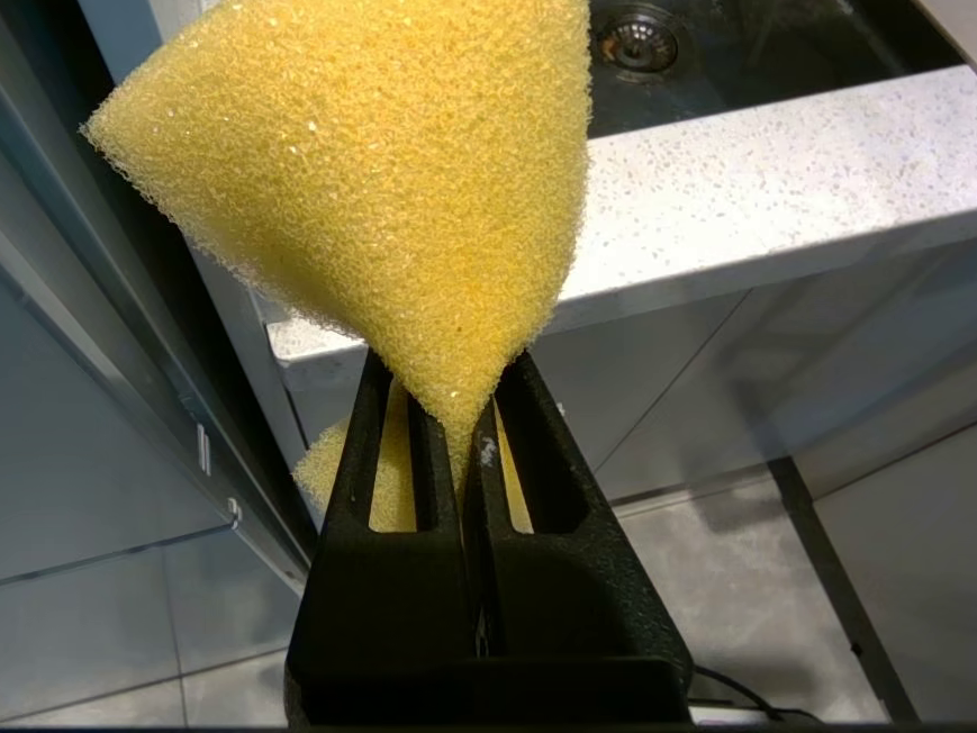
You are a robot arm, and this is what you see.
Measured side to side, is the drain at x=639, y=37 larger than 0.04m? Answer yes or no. yes
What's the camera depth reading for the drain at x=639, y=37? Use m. The distance from the camera to the drain at x=639, y=37 comes out to 0.782m.
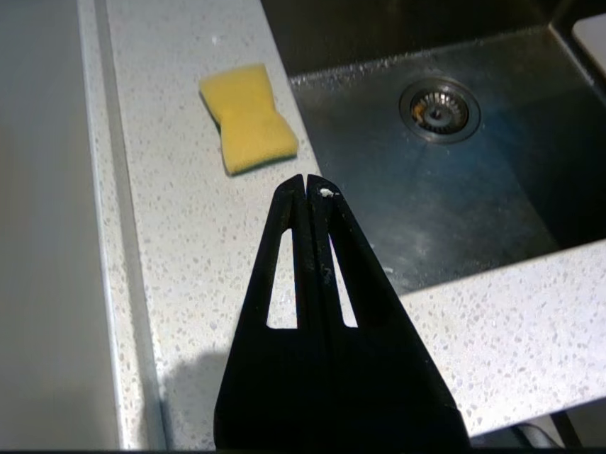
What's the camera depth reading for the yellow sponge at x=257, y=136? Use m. The distance from the camera to the yellow sponge at x=257, y=136 comes out to 0.401m.
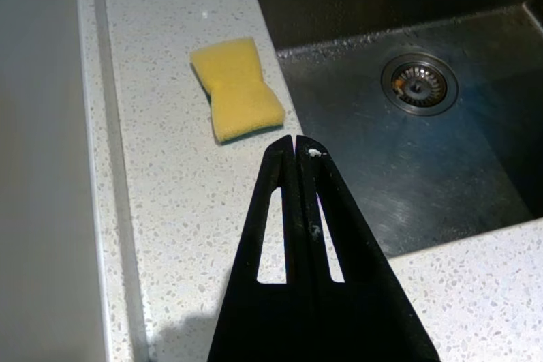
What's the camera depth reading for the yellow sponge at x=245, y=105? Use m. The distance from the camera to the yellow sponge at x=245, y=105 comes out to 0.401m.
